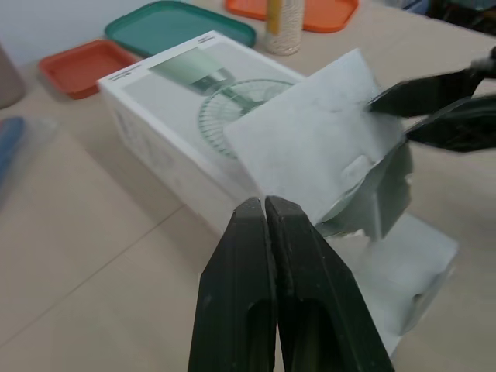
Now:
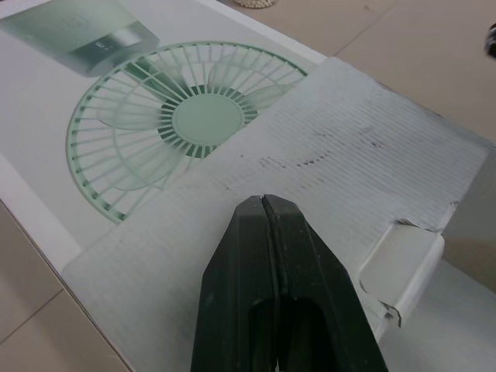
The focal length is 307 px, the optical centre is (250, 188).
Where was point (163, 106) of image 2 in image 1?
[241, 110]
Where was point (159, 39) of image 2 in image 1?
[235, 78]
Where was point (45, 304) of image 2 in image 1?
[162, 222]
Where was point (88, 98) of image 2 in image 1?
[204, 106]
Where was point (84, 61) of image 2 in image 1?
[199, 88]
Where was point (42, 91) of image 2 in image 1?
[182, 102]
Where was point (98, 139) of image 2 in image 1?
[213, 124]
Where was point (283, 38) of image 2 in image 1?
[302, 77]
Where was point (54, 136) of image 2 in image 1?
[192, 122]
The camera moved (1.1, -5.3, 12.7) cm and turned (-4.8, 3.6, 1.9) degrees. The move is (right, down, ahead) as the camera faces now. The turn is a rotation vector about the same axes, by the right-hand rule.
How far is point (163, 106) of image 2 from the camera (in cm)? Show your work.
Same point in image 1: (241, 110)
Lens distortion: small
With the camera's turn undone = (241, 110) rotated by (4.8, -3.6, -1.9) degrees = (218, 82)
Disparity in x = 218 - 163 = 55 px
Pixels from centre = 218 - 250 = -32 px
Depth = (focal length × move right - pixels from centre × move ahead) / disparity = (307 × 1.1 - (-32) × 12.7) / 55 = (337.7 - (-406.4)) / 55 = 744.1 / 55 = 13.5 cm
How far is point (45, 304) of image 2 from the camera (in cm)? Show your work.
Same point in image 1: (162, 222)
Lens distortion: small
With the camera's turn undone = (162, 222) rotated by (4.8, -3.6, -1.9) degrees = (142, 200)
Disparity in y = 200 - 304 = -104 px
Pixels from centre = 200 - 188 = 12 px
Depth = (focal length × move down - pixels from centre × move ahead) / disparity = (307 × (-5.3) - 12 × 12.7) / (-104) = (-1627.1 - 152.4) / (-104) = -1779.5 / (-104) = 17.1 cm
